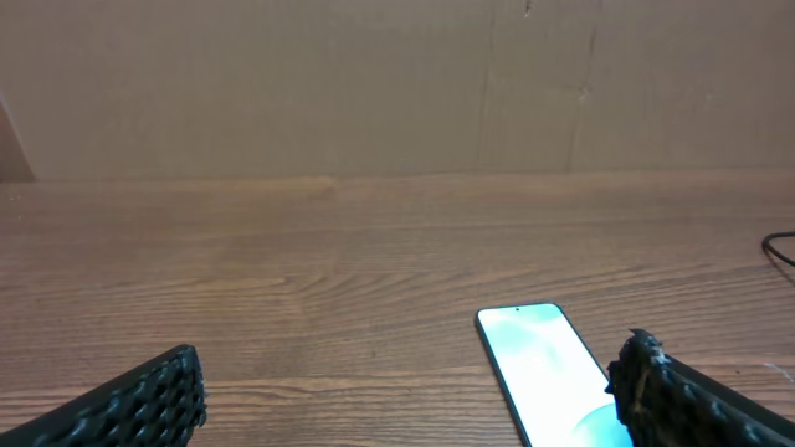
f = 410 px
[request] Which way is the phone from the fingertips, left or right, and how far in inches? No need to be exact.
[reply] 4 inches right.
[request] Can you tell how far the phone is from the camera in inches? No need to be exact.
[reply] 12 inches.
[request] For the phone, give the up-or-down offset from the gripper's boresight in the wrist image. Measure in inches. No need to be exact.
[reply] 6 inches down.
